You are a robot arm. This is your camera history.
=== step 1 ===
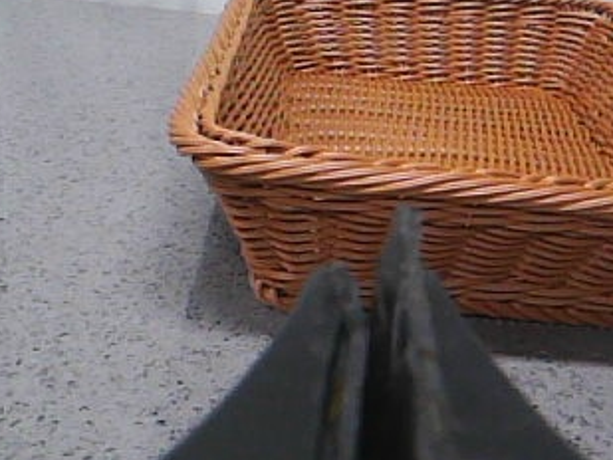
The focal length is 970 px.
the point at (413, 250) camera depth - 11.5 cm
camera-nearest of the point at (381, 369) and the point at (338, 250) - the point at (381, 369)
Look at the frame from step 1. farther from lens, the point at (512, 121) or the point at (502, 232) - the point at (512, 121)
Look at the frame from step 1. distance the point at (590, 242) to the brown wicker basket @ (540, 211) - 2.7 cm
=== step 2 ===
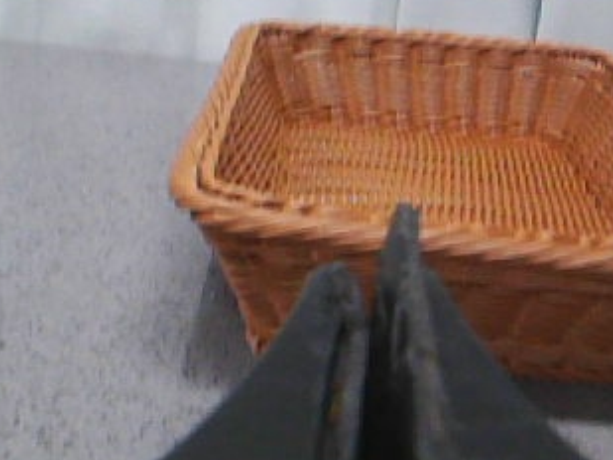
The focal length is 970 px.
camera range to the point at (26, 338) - 35.9 cm
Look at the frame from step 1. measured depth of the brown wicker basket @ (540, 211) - 29.7 cm
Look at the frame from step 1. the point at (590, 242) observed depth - 31.2 cm
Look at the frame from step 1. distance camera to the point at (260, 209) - 31.4 cm
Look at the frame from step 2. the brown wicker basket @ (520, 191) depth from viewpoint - 51.8 cm
